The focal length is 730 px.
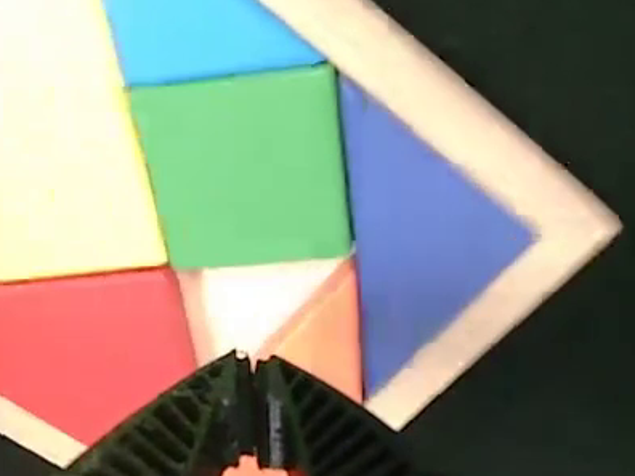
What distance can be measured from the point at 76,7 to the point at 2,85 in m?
0.021

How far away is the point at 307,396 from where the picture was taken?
0.118m

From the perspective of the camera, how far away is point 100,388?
0.542ft

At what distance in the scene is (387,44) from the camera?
0.451 feet

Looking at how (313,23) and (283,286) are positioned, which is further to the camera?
(283,286)

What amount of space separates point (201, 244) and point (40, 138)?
0.038 metres

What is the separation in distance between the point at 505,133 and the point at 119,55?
0.075m

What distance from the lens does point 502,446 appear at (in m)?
0.178

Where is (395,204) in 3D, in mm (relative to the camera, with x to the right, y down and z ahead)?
(16, -7, 147)

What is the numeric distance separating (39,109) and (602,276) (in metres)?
0.122

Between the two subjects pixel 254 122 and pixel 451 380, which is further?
pixel 451 380

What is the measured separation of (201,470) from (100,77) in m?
0.078

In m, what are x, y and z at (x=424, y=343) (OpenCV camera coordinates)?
(0.023, 0.023, 0.159)

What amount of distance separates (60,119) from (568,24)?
0.099 meters

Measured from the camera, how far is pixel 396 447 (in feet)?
0.341

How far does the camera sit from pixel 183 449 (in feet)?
0.335

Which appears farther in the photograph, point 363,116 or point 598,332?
point 598,332

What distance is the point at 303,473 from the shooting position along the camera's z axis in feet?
0.329

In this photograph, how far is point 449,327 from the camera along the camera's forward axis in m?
0.158

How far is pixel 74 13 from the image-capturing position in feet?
0.447

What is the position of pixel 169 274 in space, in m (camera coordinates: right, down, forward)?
(-0.032, 0.008, 0.154)
